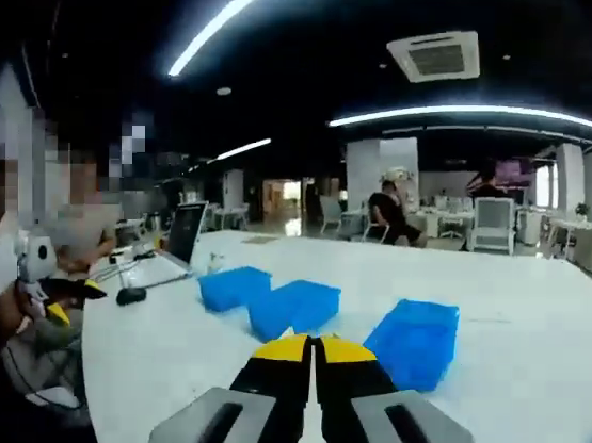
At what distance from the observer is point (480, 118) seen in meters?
2.948

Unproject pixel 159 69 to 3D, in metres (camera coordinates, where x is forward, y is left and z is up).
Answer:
(1.896, 1.689, 1.846)

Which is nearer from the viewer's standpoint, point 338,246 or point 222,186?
point 338,246

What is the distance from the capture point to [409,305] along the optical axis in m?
0.344

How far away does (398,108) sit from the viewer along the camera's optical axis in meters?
3.133

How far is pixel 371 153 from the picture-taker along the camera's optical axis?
4.812 m

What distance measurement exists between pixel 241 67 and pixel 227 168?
307.3 cm

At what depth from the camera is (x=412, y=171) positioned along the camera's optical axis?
3584 mm

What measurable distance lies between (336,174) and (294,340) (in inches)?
197.77

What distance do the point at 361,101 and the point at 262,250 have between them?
3.147 meters

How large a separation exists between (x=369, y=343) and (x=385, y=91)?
3365 mm

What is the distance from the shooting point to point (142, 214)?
448.2cm

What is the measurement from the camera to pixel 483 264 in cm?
59.5

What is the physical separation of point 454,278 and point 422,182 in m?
4.722

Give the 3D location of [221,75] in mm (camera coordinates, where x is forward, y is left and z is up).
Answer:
(2342, 986, 1879)

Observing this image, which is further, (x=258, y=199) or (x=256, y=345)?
(x=258, y=199)

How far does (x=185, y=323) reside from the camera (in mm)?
399

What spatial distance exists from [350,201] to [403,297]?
4.675 m

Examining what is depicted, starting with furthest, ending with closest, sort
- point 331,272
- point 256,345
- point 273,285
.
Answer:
1. point 331,272
2. point 273,285
3. point 256,345

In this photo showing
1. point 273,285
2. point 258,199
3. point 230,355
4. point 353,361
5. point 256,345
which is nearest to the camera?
point 353,361

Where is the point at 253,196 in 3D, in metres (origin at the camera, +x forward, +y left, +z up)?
(5.132, 0.984, 0.579)

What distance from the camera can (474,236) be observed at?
1.754 m
